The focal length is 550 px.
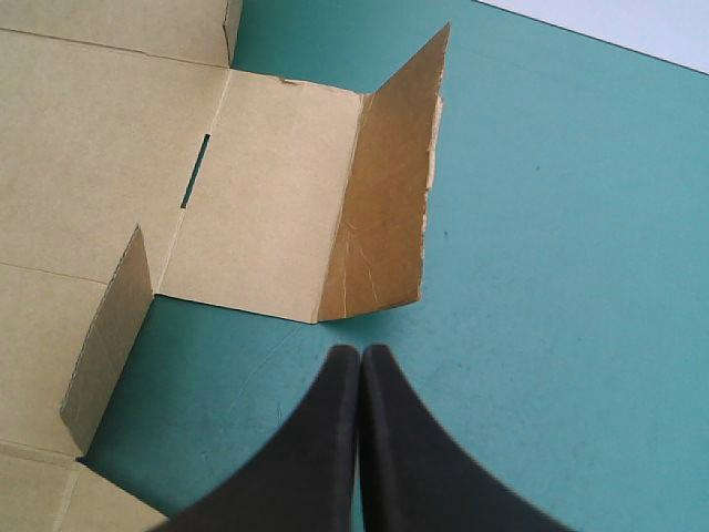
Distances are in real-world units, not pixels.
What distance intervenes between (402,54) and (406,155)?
5.75 inches

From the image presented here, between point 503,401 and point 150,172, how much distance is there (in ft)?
0.91

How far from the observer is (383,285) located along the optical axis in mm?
303

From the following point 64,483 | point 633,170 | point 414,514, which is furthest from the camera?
point 633,170

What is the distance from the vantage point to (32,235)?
35.8 centimetres

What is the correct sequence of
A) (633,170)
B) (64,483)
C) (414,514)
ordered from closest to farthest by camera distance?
(414,514)
(64,483)
(633,170)

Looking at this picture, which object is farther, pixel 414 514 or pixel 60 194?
pixel 60 194

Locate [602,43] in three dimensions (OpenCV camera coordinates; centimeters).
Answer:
(20.4, -16.1, 45.3)

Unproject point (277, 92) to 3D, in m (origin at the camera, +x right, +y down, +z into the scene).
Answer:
(-0.057, -0.112, 0.415)

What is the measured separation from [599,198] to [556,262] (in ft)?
0.20

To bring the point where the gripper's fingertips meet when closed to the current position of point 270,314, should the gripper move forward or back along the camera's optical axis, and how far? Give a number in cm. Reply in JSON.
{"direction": "forward", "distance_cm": 22.4}

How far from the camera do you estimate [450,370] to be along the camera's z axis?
33.9 centimetres

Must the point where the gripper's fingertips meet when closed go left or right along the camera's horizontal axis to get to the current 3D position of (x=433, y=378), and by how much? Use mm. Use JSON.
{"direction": "right", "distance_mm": 48}

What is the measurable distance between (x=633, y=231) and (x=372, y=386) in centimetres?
34.6

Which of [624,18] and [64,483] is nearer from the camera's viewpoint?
[64,483]

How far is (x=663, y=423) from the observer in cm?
33.2

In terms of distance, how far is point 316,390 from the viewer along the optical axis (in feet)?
0.32

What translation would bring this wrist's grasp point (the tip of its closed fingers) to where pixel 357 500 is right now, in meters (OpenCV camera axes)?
(0.001, 0.100, 0.158)

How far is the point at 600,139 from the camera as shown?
41.5 cm

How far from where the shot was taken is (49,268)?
350 mm

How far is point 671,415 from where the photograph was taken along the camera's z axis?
1.096 ft

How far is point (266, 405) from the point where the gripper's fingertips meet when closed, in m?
0.22

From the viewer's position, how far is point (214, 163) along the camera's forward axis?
0.39 meters

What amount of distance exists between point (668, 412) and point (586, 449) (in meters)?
0.06

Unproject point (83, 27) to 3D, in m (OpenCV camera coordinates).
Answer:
(-0.210, -0.166, 0.431)

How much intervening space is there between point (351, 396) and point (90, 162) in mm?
350
